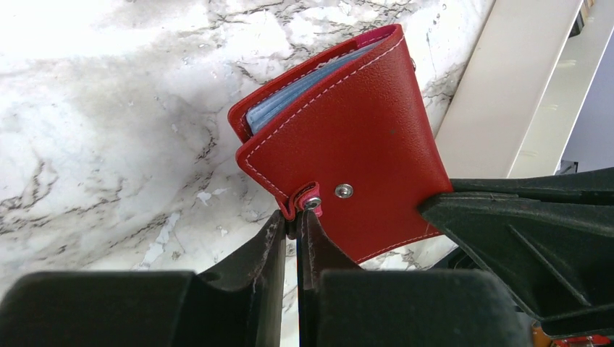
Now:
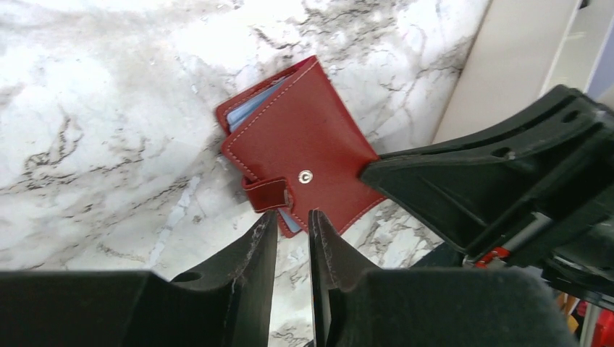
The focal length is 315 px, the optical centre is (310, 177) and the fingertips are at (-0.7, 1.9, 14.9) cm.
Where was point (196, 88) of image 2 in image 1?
[176, 127]
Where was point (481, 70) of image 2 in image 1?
[471, 98]
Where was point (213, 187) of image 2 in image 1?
[193, 223]
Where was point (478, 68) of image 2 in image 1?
[469, 95]
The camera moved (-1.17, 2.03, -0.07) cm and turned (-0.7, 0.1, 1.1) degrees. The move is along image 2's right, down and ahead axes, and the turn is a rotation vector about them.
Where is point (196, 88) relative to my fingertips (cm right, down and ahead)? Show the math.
In image 1: (176, 127)
Lens distortion: small
Corrected for the turn = (176, 127) rotated by (0.7, -0.1, -1.1) degrees = (174, 126)
Disparity in y = 126 - 88 = 38 px
Pixels from centre = 126 - 177 = -51 px
Depth = (focal length * move down - pixels from centre * move ahead) / disparity = (315 * 2.03 - (-51) * (-0.07)) / 38 = (639.45 - 3.57) / 38 = 635.88 / 38 = 16.7 cm
Right of the camera = (x - centre x) * depth / focal length = (196 - 310) * 16.7 / 315 = -6.0 cm
Down from the camera = (y - centre y) * depth / focal length = (88 - 177) * 16.7 / 315 = -4.7 cm
From the fingertips = (right, down, depth) - fingertips = (-6.0, -4.7, 16.7) - (-0.7, 1.9, 14.9) = (-5.3, -6.6, 1.8) cm
Would closing now pinch that exact spot? no
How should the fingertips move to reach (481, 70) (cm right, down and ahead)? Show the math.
In image 1: (471, 98)
Lens distortion: small
Corrected for the turn = (471, 98) rotated by (0.7, -0.1, -1.1) degrees = (469, 91)
Disparity in y = 91 - 70 = 21 px
Pixels from centre = 91 - 177 = -86 px
Depth = (focal length * move down - pixels from centre * move ahead) / disparity = (315 * 2.03 - (-86) * (-0.07)) / 21 = (639.45 - 6.02) / 21 = 633.43 / 21 = 30.2 cm
Right of the camera ~ 16.6 cm
Down from the camera ~ -10.3 cm
From the fingertips = (right, down, depth) - fingertips = (16.6, -10.3, 30.2) - (-0.7, 1.9, 14.9) = (17.3, -12.2, 15.3) cm
Would closing now pinch that exact spot? no
